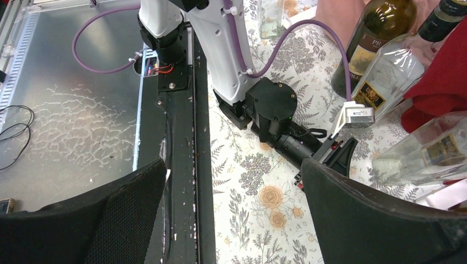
**Which vertical rule-of-thirds line is the cloth near (x=438, y=93) nearer to: right or left?**
Right

**Which side of the photo is the cloth near (x=438, y=93) on, right or left?**
Right

